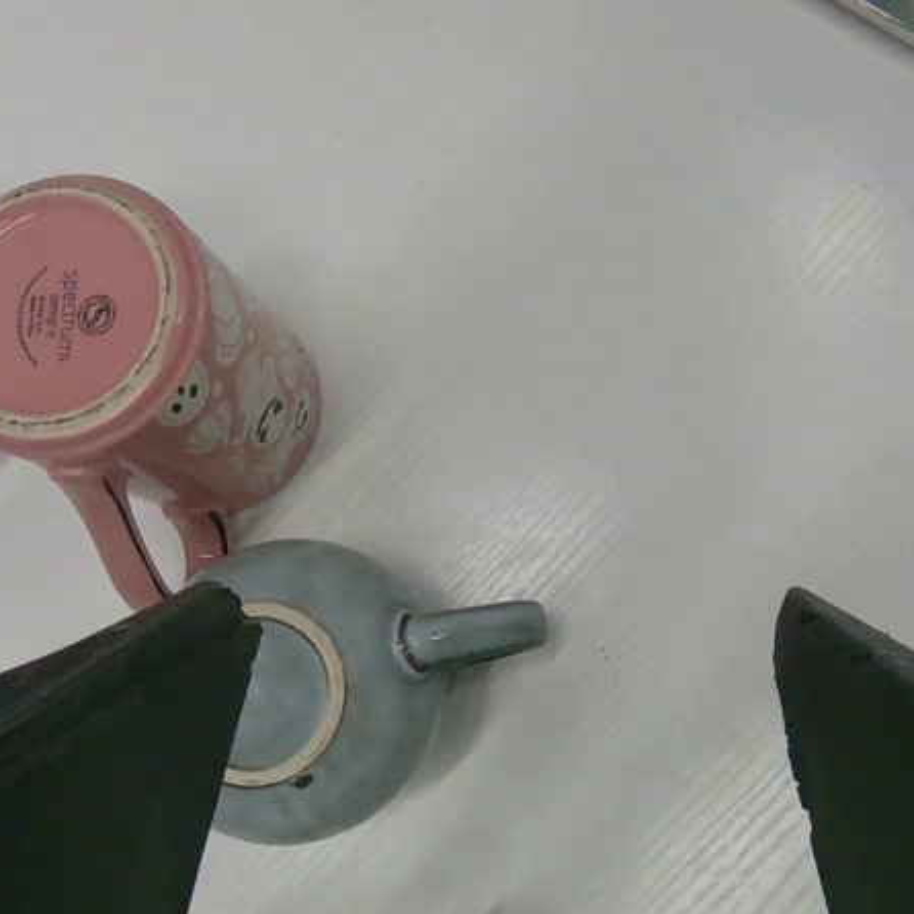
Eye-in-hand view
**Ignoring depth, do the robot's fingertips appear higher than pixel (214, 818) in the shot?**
Yes.

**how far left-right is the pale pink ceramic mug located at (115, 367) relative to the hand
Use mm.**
That's 114 mm left.

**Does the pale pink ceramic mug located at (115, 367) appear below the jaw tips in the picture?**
No.

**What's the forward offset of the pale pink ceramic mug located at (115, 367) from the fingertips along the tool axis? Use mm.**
It's 102 mm.

